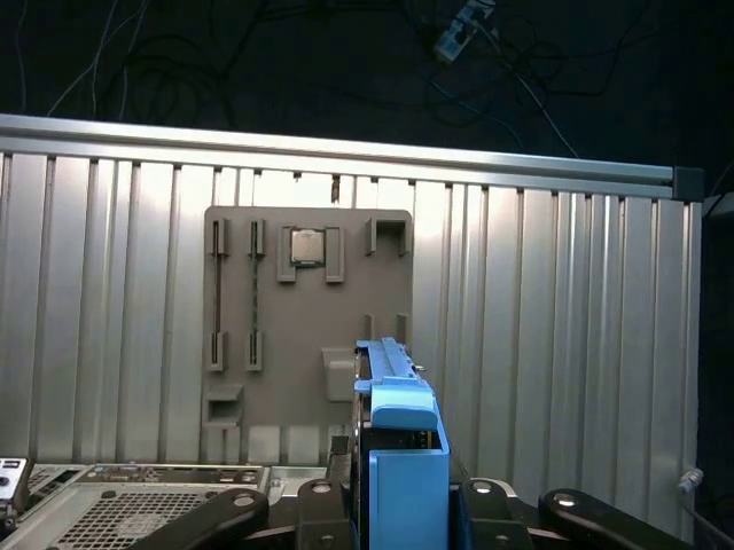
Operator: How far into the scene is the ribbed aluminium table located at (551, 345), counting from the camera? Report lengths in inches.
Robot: 19.4 inches
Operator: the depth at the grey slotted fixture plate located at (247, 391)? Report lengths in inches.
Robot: 17.6 inches
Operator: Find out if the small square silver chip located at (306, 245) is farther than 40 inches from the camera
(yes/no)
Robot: No
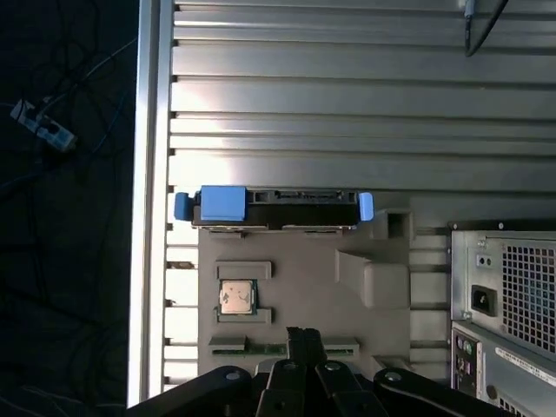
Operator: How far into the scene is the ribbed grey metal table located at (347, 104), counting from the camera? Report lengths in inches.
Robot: 14.5 inches
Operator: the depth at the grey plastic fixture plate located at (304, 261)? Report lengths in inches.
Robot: 13.9 inches
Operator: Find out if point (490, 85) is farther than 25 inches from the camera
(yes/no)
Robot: No
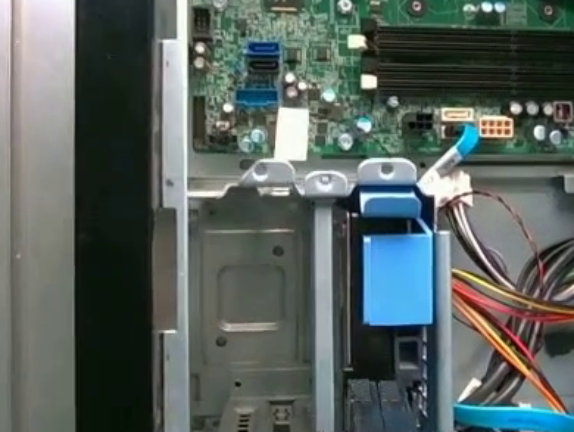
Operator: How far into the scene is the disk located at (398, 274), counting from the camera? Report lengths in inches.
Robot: 6.6 inches
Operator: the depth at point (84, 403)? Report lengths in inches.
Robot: 6.0 inches
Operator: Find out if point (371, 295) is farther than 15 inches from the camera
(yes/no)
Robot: No
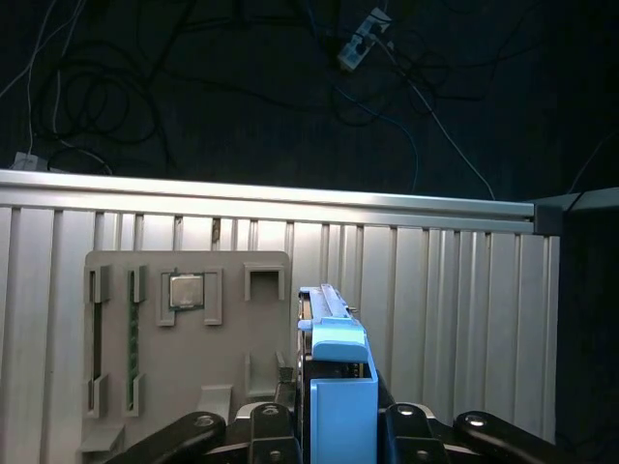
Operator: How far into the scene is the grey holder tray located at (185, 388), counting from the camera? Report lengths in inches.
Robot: 15.6 inches
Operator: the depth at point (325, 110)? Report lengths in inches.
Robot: 50.9 inches
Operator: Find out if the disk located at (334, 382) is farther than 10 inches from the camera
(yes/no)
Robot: No
